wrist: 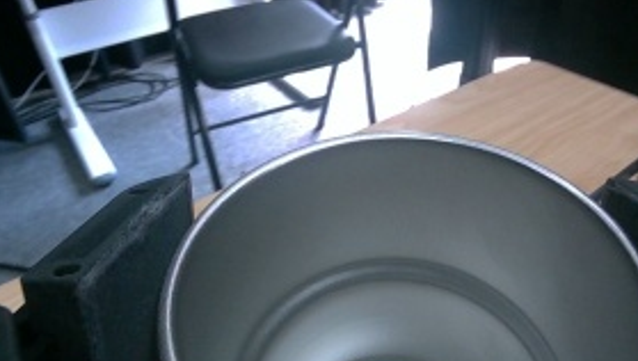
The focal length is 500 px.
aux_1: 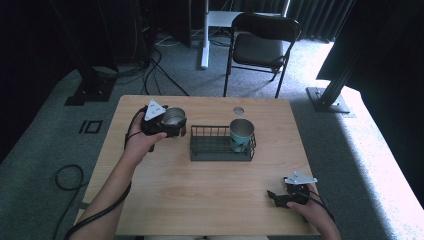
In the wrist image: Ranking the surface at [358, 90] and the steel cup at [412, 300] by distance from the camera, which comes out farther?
The surface at [358, 90].
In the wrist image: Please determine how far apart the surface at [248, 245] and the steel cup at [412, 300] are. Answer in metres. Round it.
0.04 m.
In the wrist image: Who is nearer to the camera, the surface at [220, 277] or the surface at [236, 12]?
The surface at [220, 277].
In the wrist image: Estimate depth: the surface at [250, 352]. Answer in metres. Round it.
0.09 m.
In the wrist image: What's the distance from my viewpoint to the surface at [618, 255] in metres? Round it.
0.07 m.
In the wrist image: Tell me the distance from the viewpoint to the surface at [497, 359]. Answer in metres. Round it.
0.10 m.
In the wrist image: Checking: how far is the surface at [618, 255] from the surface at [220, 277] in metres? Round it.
0.06 m.
